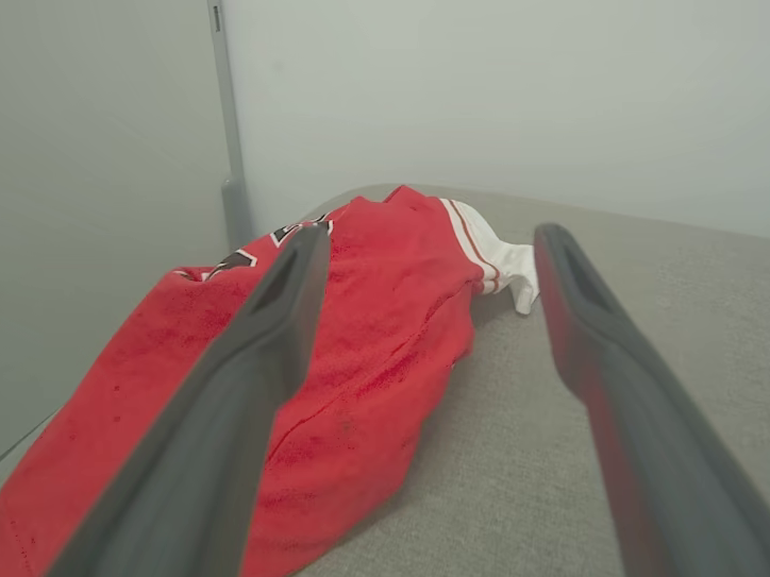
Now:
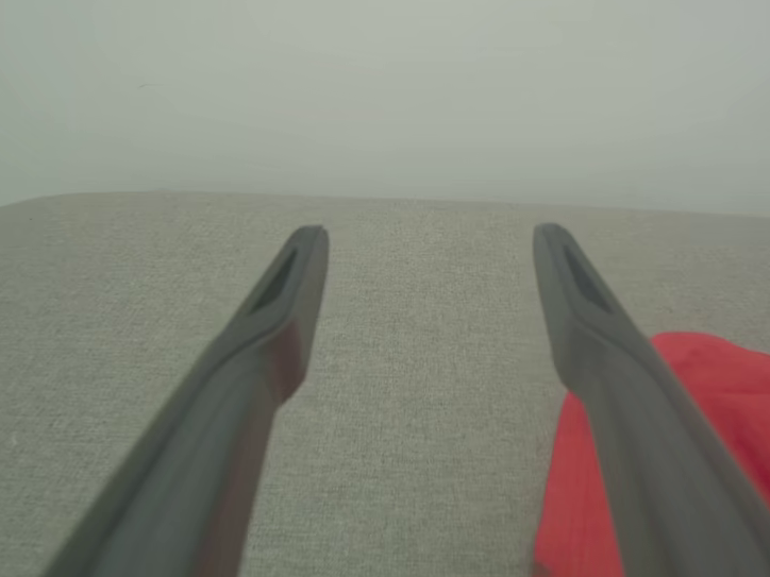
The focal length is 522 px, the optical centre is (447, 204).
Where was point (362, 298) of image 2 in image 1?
[679, 284]
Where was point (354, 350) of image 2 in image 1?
[684, 318]
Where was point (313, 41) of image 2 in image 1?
[610, 81]
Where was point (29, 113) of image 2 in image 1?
[375, 123]
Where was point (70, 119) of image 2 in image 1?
[403, 130]
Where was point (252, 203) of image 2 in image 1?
[559, 206]
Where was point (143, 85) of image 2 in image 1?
[464, 108]
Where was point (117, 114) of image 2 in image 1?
[439, 129]
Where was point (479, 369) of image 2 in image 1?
out of view
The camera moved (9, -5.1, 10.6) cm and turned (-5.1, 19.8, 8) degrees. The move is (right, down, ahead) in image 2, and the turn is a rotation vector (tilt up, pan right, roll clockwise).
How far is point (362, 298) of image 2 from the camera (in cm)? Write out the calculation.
Match in image 1: (679, 284)
Lens distortion: small
With the camera's turn undone = (679, 284) rotated by (5.1, -19.8, -8) degrees = (489, 214)
Disparity in x = 489 - 362 = 127 px
Pixels from centre = 489 - 447 = 42 px
Depth = (focal length * move right - pixels from centre * move ahead) / disparity = (522 * 9 - 42 * 10.6) / 127 = (4698 - 445.2) / 127 = 4252.8 / 127 = 33.5 cm
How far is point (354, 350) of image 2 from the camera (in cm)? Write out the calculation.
Match in image 1: (684, 318)
Lens distortion: small
With the camera's turn undone = (684, 318) rotated by (5.1, -19.8, -8) degrees = (497, 243)
Disparity in x = 497 - 354 = 143 px
Pixels from centre = 497 - 447 = 50 px
Depth = (focal length * move right - pixels from centre * move ahead) / disparity = (522 * 9 - 50 * 10.6) / 143 = (4698 - 530) / 143 = 4168 / 143 = 29.1 cm
